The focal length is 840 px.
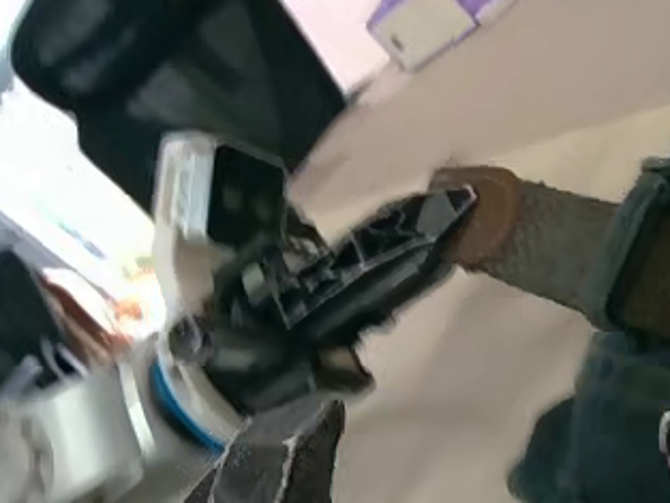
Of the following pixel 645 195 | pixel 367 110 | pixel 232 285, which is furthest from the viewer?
pixel 367 110

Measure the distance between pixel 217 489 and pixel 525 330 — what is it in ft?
0.88

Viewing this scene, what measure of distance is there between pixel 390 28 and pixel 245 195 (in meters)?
0.52

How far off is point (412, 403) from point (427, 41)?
0.51 m

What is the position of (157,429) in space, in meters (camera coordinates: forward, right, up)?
(0.304, -0.062, -0.064)

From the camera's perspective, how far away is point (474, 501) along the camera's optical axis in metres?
0.28

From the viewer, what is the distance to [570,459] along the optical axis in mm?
214

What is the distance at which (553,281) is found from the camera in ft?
0.79

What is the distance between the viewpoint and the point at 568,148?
42.0 centimetres

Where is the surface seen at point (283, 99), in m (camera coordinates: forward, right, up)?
(1.145, -0.063, 0.196)

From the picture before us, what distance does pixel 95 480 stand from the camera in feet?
1.01

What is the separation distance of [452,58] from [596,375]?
22.35 inches

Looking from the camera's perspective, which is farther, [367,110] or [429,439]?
[367,110]

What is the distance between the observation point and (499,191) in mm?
255

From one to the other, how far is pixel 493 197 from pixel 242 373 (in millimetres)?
99

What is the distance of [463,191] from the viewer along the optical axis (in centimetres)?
26.2

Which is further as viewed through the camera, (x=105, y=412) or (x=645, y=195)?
(x=105, y=412)

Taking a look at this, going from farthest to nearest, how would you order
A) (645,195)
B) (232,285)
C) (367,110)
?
(367,110) → (232,285) → (645,195)

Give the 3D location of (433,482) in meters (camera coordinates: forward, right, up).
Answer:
(0.304, 0.036, -0.086)

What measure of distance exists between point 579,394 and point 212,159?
161mm

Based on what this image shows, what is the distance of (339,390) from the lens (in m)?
0.28

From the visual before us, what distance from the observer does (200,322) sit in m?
0.28

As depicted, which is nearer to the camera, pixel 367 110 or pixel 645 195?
pixel 645 195
